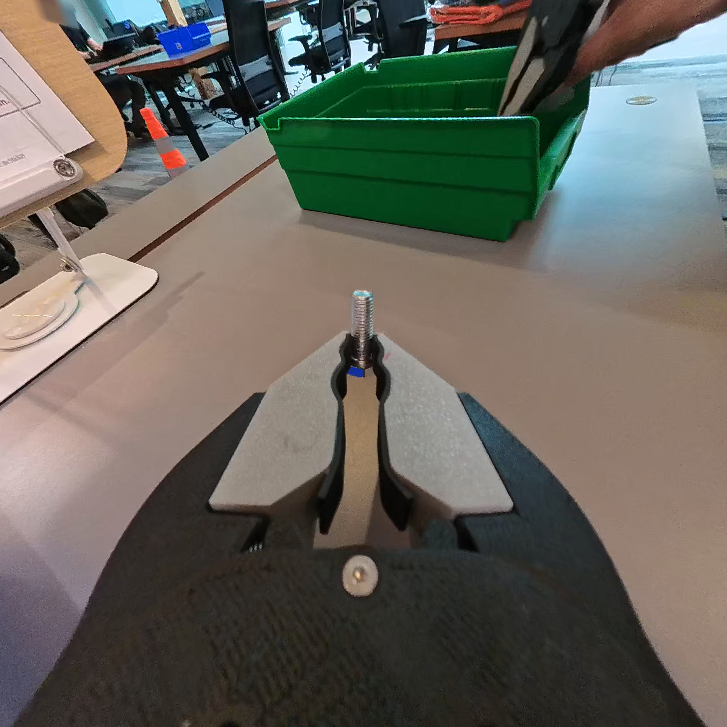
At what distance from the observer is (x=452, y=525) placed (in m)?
0.06

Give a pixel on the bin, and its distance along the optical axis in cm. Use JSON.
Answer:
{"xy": [413, 169], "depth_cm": 28.4}

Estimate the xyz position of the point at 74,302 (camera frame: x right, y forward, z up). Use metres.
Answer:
(-0.323, 0.340, 0.068)

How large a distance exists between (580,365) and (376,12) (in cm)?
495.3

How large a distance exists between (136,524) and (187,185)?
0.63 metres

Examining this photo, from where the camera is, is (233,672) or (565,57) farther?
(565,57)

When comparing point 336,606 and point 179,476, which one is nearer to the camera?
point 336,606

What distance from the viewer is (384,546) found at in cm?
16.0

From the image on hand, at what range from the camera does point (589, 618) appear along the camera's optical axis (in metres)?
0.05

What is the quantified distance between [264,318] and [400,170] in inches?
7.56

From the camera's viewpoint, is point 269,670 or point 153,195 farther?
point 153,195

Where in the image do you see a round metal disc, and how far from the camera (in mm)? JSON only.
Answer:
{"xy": [641, 100], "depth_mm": 441}

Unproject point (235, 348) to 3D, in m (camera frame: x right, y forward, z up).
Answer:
(-0.112, 0.268, 0.013)

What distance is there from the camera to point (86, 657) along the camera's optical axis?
0.04m

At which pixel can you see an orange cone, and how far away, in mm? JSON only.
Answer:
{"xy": [163, 141], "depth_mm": 1473}

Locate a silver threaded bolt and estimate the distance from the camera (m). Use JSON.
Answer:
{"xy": [362, 314], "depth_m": 0.127}

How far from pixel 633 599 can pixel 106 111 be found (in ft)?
1.59

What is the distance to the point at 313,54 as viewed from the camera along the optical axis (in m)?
2.94

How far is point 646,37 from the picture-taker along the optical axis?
24.2cm

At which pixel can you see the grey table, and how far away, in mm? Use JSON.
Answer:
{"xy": [551, 354], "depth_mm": 214}

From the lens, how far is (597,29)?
0.26m

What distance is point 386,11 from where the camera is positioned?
5.169ft
